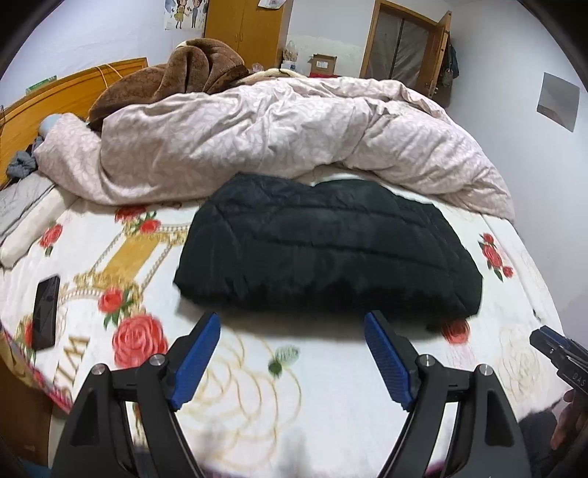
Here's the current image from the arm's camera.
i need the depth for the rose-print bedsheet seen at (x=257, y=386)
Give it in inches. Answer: 9.4 in
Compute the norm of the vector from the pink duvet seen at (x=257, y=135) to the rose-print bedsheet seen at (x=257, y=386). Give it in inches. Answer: 18.2 in
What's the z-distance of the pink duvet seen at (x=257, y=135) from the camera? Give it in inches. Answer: 17.3 in
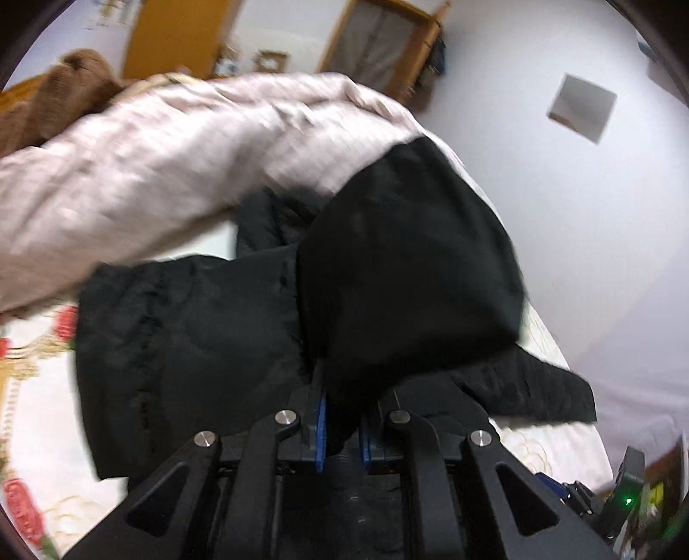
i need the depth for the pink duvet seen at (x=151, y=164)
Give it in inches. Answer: 10.3 in
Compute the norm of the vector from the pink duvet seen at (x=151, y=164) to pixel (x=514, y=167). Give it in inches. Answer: 67.9 in
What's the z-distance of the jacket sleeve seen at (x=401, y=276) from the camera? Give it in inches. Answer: 2.9 in
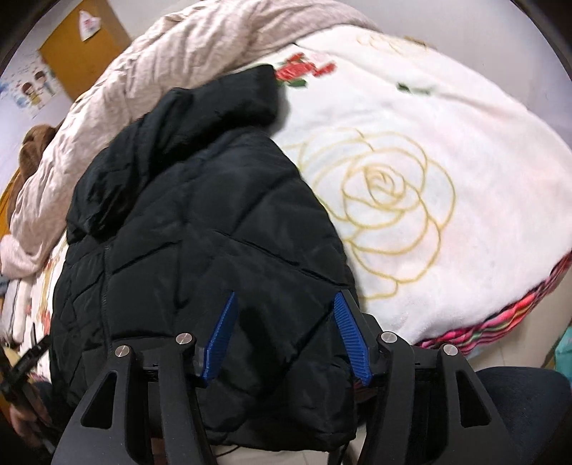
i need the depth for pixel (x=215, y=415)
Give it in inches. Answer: 4.5 in
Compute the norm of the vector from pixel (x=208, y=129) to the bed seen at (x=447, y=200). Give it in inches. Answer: 10.5 in
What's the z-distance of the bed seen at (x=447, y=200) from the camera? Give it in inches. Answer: 5.7 in
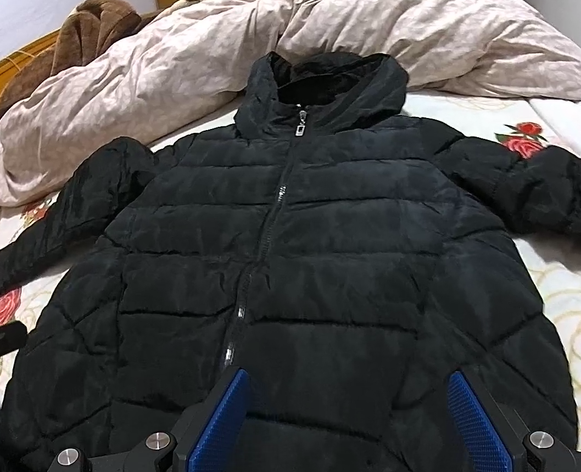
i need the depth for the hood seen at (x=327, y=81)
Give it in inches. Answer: 19.3 in
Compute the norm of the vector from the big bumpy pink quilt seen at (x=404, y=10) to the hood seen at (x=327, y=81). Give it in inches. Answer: 11.4 in
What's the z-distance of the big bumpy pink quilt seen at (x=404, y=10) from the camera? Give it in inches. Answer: 21.9 in
